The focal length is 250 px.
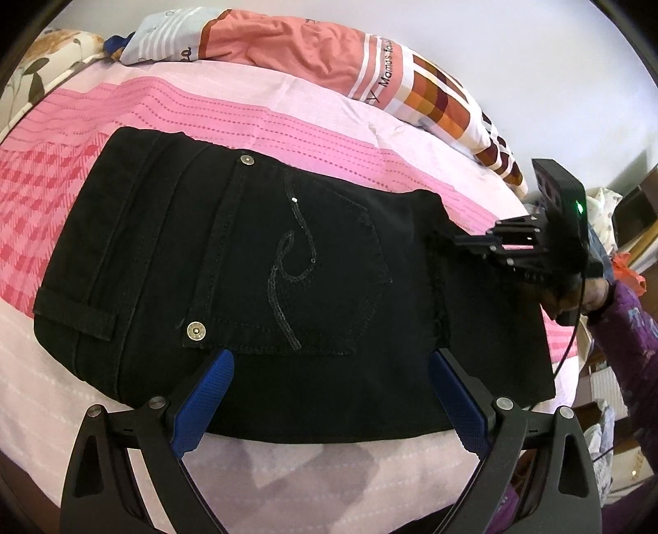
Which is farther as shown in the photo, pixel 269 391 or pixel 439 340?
pixel 439 340

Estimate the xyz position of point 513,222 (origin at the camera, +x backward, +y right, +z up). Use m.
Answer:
(-0.239, 0.218, 0.065)

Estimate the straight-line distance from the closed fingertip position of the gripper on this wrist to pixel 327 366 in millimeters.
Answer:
18

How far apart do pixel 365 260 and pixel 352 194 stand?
5.5cm

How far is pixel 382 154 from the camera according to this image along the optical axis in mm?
298

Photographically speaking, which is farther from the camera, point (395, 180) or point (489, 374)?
point (395, 180)

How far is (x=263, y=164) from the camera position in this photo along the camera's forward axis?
15.5 cm

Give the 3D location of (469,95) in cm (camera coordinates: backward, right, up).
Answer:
(-42.0, 33.4, 43.6)

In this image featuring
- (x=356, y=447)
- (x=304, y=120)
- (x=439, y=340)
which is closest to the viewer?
(x=356, y=447)

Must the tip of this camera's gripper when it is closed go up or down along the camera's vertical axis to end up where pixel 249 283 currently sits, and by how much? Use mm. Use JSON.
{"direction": "up", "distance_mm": 31}

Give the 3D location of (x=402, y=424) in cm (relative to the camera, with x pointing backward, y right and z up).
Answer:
(-14.3, 4.8, -9.7)

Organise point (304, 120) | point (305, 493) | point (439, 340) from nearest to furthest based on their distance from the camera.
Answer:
point (305, 493) → point (439, 340) → point (304, 120)

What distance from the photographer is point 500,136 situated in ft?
1.635

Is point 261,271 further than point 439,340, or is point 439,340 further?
point 439,340

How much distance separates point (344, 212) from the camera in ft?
0.581

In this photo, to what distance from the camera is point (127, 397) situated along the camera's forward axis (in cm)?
8.1

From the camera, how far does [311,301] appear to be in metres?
0.149

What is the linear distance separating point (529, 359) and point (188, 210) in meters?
0.378

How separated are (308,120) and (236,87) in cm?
11.6

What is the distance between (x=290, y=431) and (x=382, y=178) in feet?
0.847

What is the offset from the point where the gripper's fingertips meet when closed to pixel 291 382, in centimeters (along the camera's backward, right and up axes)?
(0.4, -2.1, -2.1)

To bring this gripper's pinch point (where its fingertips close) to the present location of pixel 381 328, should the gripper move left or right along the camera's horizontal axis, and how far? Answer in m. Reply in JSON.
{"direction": "right", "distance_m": 0.035}

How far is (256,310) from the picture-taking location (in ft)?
0.430

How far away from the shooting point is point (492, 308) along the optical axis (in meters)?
0.237

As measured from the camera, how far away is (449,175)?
372 millimetres

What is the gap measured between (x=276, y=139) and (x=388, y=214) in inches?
5.36

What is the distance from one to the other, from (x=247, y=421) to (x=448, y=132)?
0.566m
